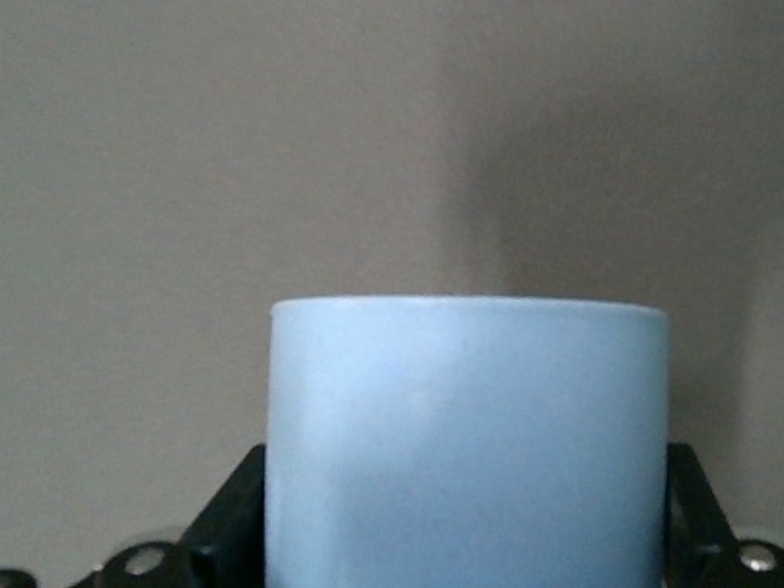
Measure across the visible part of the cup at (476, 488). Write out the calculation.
Physical span ≈ 6.4 cm
Edges: (267, 488), (664, 488)
Apparent span = 664 - 267 = 397 px
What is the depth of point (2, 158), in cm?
23.9
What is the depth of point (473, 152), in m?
0.227
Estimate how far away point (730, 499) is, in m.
0.230
